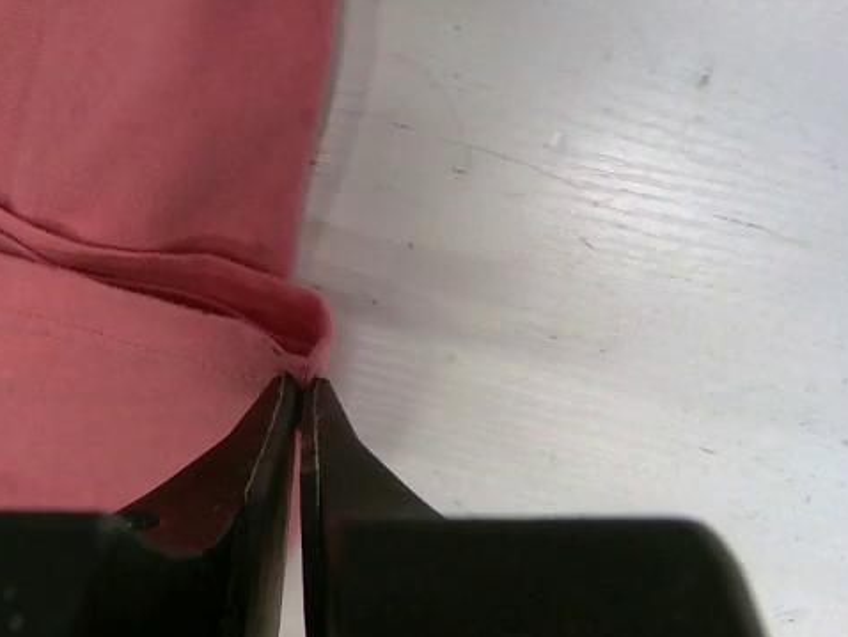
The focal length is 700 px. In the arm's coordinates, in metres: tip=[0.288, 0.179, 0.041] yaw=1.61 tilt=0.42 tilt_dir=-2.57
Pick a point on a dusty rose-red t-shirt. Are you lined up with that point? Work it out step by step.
Dusty rose-red t-shirt: pixel (43, 93)
Where the gripper would land: (321, 349)
Offset right in the picture ≈ -0.058 m
Offset up in the picture ≈ 0.057 m
Picture right, in the arm's axes = (cos(yaw), sin(yaw)) = (cos(1.61), sin(1.61)) = (-0.039, 0.999)
Picture up, in the arm's axes = (-sin(yaw), cos(yaw)) = (-0.999, -0.039)
Move = offset right * picture right + offset up * picture up = -0.058 * (-0.039, 0.999) + 0.057 * (-0.999, -0.039) = (-0.055, -0.060) m
New position = tip + move = (0.288, 0.179) + (-0.055, -0.060) = (0.233, 0.119) m
Distance to move = sqrt((-0.055)^2 + (-0.060)^2) = 0.081 m
Lined up (within 0.02 m)? 0.081 >= 0.02, so no
